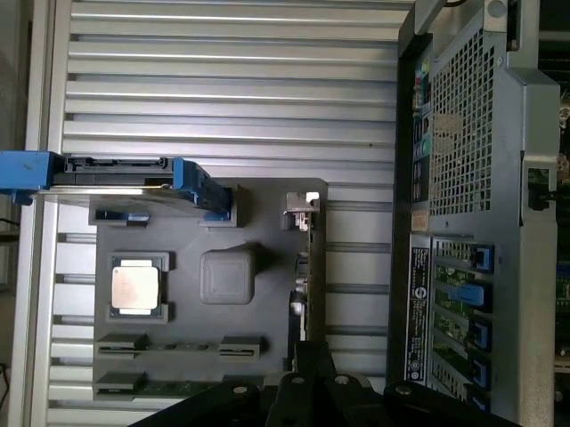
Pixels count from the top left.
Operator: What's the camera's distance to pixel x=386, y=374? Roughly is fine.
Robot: Maybe 13 in.
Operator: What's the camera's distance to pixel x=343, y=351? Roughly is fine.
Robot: Maybe 13 in.
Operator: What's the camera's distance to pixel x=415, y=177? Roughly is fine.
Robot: Maybe 12 in.
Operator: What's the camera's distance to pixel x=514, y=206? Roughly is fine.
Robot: Maybe 7 in.
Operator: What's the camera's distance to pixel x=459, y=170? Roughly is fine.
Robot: Maybe 9 in.
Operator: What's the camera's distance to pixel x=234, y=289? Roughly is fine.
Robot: Maybe 7 in.
